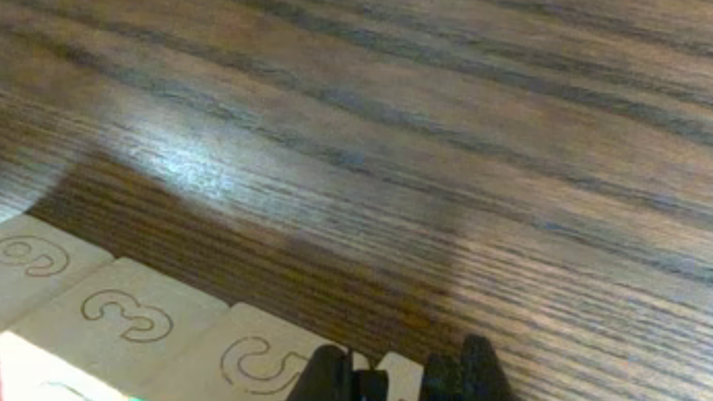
The point at (253, 48) sits 4 in from the camera.
The Euclidean distance from the point at (253, 48) to the point at (647, 368) measures 3 in.
As the crow flies, the point at (352, 275) to the point at (255, 344) is 1 in.
Of the two, the point at (255, 344) and the point at (424, 141), the farther is the point at (255, 344).
The distance from the camera to the point at (205, 393) is 5 in.
